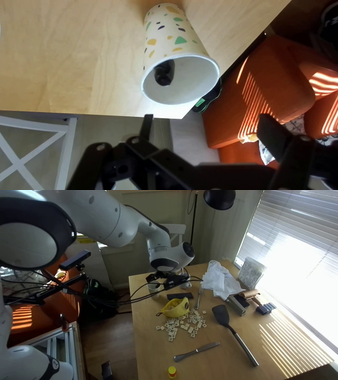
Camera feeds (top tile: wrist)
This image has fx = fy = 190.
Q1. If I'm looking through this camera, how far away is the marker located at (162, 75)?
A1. 17.1 centimeters

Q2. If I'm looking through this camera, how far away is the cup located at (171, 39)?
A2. 19.5 centimeters

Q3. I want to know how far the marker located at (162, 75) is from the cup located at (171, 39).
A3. 4.6 centimeters

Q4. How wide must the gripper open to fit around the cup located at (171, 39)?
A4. 6.9 centimeters

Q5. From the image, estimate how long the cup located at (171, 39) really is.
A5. 11.4 centimeters

